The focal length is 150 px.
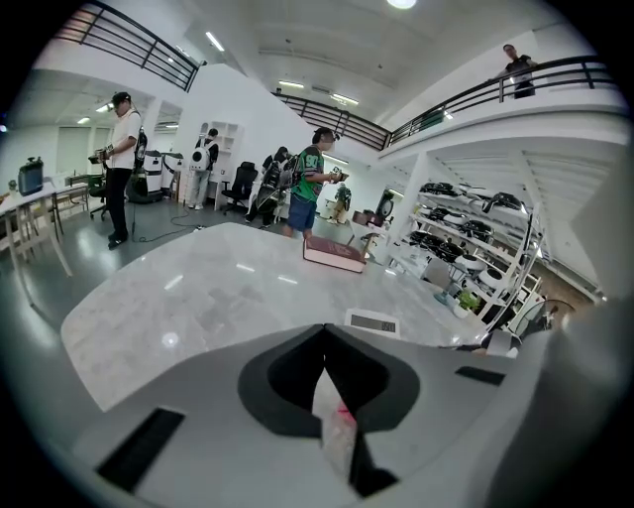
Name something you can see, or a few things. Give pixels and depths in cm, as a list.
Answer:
- dark red book [336, 254]: 49.9 cm
- calculator [375, 323]: 25.5 cm

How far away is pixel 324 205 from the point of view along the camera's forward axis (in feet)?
17.528

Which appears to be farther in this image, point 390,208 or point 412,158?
point 412,158

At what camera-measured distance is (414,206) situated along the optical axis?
7.851ft

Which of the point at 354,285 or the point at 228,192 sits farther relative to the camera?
the point at 228,192

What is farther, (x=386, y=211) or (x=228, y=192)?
(x=228, y=192)

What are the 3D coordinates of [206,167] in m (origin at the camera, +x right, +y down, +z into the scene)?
(-2.122, -1.592, 2.156)

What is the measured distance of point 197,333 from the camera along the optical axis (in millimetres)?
164

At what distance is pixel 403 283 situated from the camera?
1.914 feet

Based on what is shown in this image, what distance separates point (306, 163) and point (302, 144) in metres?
2.130

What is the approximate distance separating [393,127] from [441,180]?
275.6 centimetres

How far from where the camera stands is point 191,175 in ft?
6.894

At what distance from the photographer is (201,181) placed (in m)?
2.299

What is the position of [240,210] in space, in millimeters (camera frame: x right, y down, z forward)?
(-1870, -975, 3166)

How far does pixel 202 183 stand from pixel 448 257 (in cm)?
426.9

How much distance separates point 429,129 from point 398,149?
4.011 feet

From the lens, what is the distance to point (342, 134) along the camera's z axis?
387.1 centimetres

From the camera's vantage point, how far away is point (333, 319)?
0.286 meters
